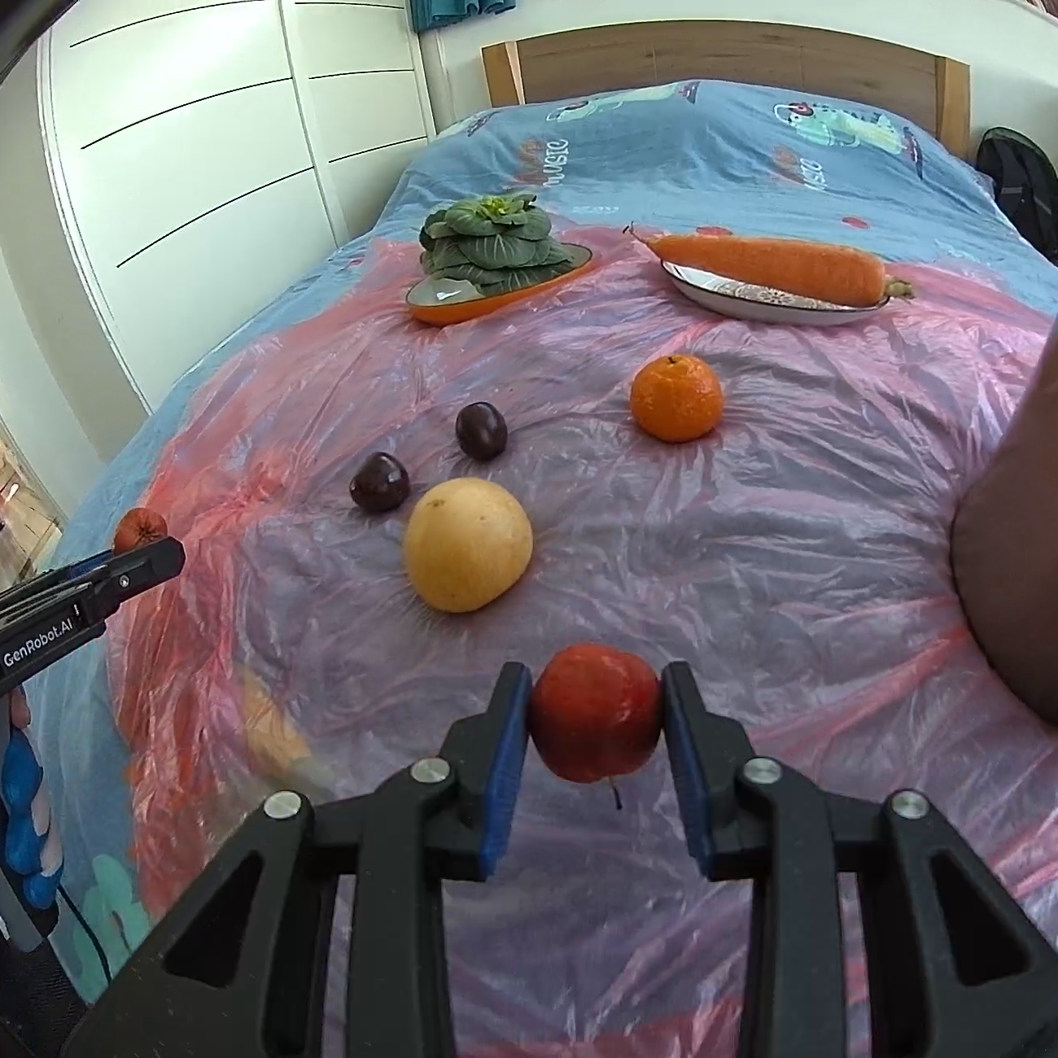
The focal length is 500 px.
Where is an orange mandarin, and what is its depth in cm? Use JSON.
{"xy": [676, 399], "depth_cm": 21.9}
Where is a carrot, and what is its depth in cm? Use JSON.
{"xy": [772, 264], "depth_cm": 31.4}
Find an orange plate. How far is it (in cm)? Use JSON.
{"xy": [478, 308], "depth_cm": 34.2}
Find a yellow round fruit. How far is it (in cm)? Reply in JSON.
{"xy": [468, 554], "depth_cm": 17.5}
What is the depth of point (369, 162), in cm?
105.1
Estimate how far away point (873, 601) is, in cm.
16.2
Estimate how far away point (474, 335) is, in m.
0.322
